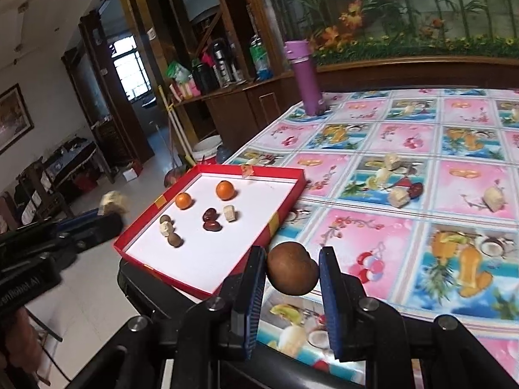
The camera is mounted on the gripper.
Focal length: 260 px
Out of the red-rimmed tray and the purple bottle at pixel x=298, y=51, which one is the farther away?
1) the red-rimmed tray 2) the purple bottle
2
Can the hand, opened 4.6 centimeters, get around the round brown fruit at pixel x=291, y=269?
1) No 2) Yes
2
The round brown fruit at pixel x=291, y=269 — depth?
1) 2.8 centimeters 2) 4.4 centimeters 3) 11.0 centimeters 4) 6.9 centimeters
3
